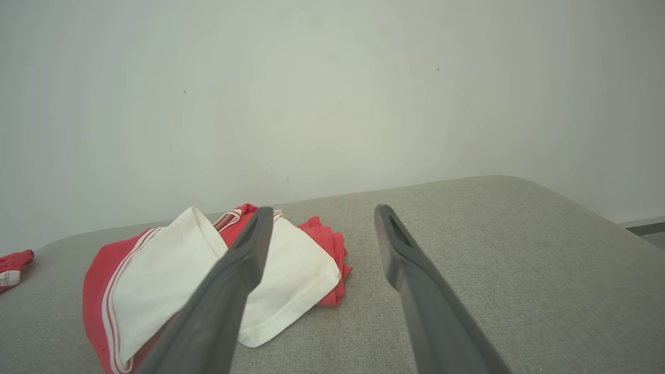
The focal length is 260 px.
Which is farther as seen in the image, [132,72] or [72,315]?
[132,72]

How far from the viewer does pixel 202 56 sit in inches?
21.11

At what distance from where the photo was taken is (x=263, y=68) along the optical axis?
21.43 inches

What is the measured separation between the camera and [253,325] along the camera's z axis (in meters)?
0.224

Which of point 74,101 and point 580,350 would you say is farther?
point 74,101

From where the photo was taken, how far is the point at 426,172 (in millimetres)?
627

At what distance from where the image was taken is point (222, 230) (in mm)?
288

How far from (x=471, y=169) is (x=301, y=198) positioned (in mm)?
432

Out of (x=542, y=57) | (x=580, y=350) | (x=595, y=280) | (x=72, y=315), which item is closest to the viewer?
(x=580, y=350)

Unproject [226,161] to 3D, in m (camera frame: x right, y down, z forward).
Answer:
(-0.269, -0.113, 0.626)

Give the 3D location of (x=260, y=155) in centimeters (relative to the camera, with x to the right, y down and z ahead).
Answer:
(-18.2, -12.7, 61.9)

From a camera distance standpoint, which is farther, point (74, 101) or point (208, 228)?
point (74, 101)

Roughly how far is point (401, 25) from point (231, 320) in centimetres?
61.6

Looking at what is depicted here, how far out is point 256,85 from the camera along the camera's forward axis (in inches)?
21.99

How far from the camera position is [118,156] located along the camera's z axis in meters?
0.624

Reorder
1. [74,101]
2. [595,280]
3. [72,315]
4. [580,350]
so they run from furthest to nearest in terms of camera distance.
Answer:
[74,101], [72,315], [595,280], [580,350]

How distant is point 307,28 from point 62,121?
25.41 inches

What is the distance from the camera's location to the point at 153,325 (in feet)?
0.663

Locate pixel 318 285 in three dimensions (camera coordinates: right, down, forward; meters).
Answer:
(-0.015, 0.074, 0.237)

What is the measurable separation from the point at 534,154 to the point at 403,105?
345 mm

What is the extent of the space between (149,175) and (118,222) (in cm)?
19.1

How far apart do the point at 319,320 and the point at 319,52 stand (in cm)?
52.4

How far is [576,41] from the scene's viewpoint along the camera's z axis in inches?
19.75
